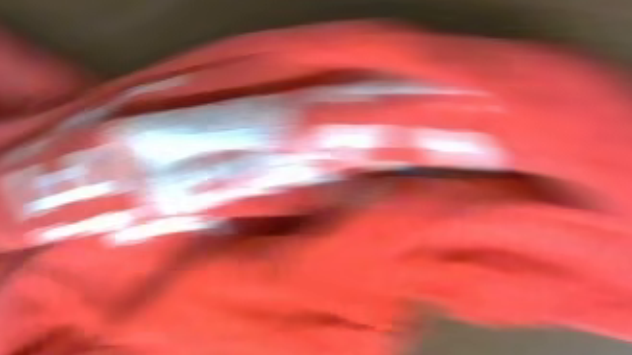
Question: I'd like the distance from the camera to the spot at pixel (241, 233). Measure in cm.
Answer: Maybe 24.1 centimeters.

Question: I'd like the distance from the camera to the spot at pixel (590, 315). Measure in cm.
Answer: Maybe 21.9 centimeters.

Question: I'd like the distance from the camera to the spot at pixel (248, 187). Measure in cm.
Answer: Maybe 22.9 centimeters.

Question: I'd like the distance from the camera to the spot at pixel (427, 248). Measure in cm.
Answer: Maybe 22.5 centimeters.

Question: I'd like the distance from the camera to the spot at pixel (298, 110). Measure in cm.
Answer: Maybe 21.5 centimeters.

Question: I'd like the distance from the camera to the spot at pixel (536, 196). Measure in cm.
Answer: Maybe 21.9 centimeters.

